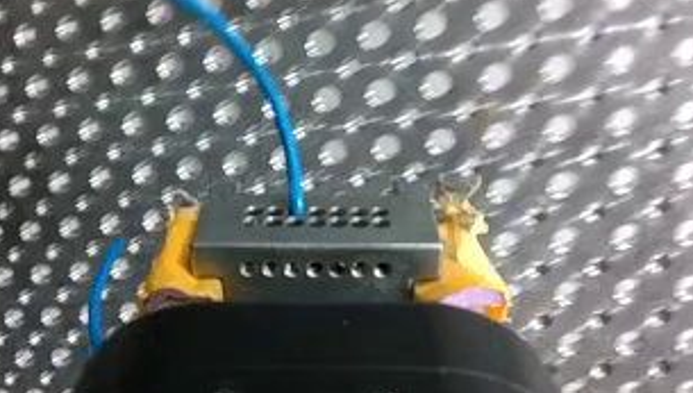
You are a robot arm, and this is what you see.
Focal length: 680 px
> Which is farther from the spot the photo was taken from, point (157, 67) or the connector @ (312, 237)?
Point (157, 67)
> camera to point (69, 94) distance pls
Report lengths in centimetres.
27.1 cm
> Between point (555, 246) and the connector @ (312, 237), how far is it, in centimetres?
14.7 cm
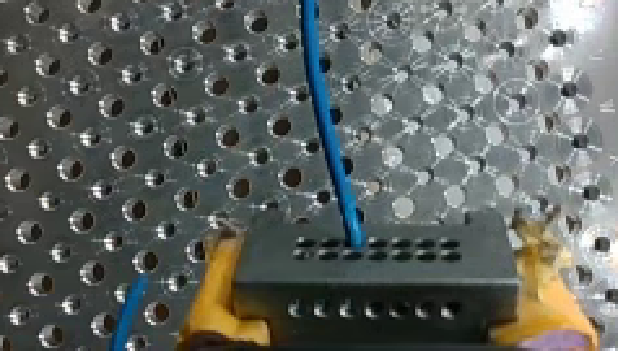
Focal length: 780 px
> Which is farther from the spot the photo was taken from, point (79, 76) or the black connector @ (372, 274)?
Point (79, 76)
> camera to point (580, 175) distance pls
Report lengths in centimetres.
28.7 cm
> Between the black connector @ (372, 274) and point (40, 55), how far is it, in centimetres?
22.3 cm
